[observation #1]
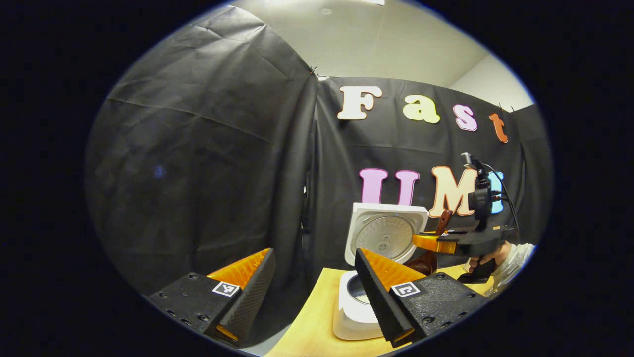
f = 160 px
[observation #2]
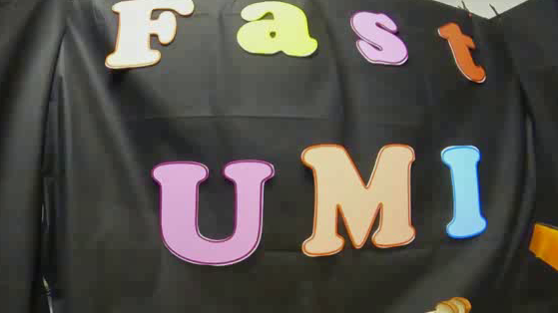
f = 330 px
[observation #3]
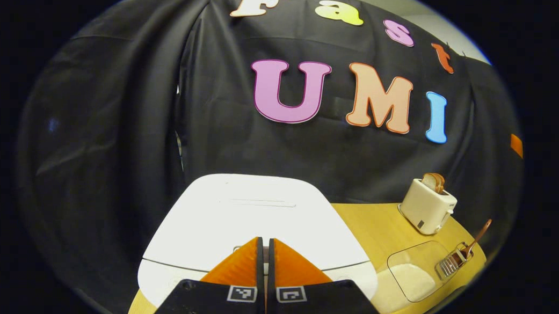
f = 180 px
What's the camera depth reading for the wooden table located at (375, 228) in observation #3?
About 0.469 m.
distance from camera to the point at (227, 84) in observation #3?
About 0.619 m.
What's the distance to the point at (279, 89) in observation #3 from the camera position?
About 0.633 m.
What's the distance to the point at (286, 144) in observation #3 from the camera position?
About 0.689 m.
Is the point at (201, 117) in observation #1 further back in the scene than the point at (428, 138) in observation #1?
No.
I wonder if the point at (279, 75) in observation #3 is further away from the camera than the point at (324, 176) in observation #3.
No.
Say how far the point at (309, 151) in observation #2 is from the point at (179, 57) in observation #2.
About 0.480 m.
